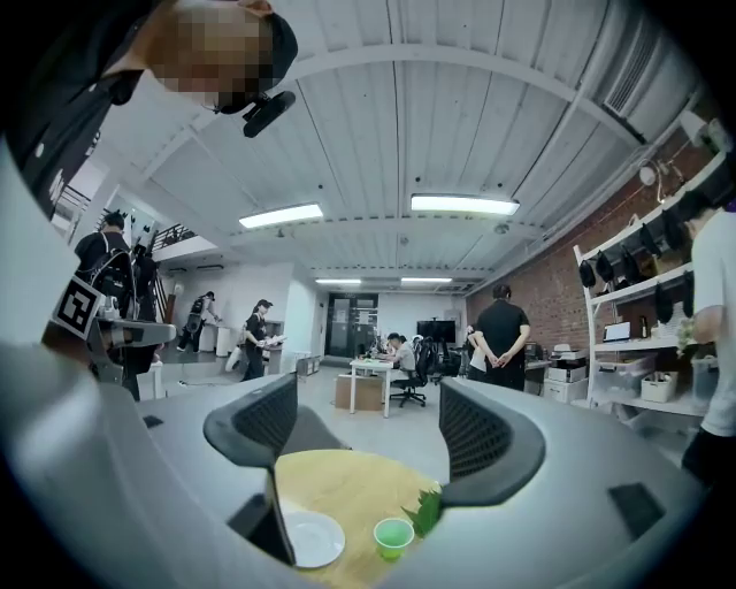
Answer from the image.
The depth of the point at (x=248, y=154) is 140 cm.
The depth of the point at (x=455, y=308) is 506 cm.
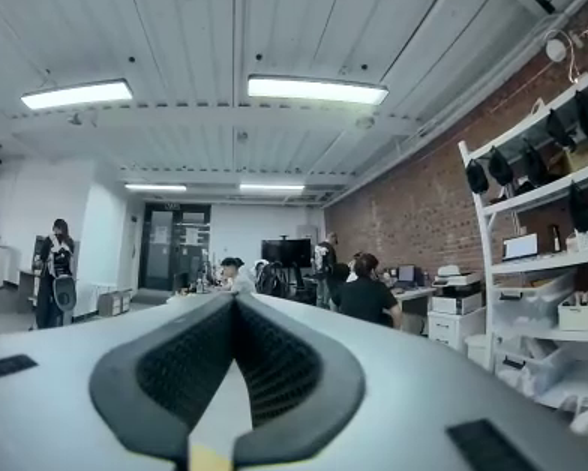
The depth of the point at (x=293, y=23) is 126 cm.
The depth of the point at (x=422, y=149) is 285 cm.
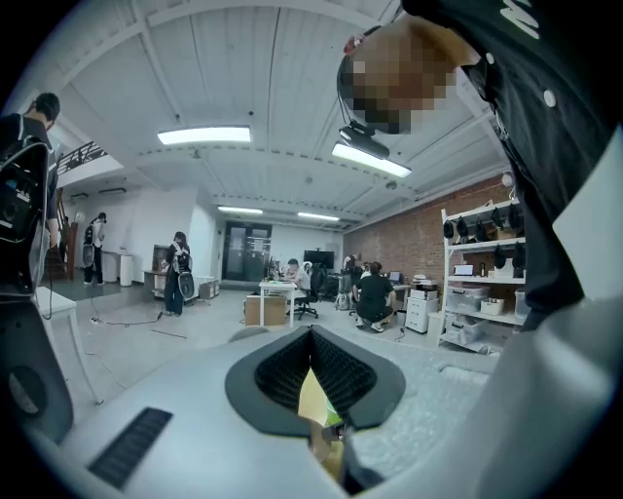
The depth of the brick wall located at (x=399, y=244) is 333 cm.
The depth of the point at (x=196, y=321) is 212 cm.
